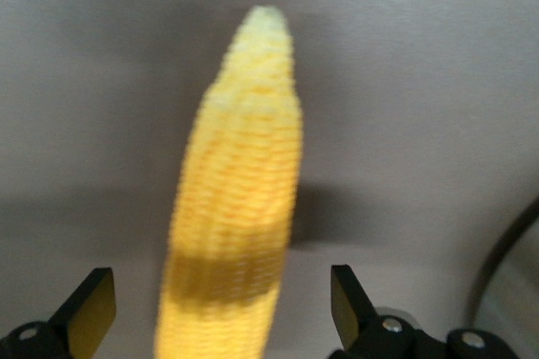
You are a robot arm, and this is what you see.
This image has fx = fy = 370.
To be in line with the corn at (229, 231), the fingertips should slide 0.4 cm to the right.
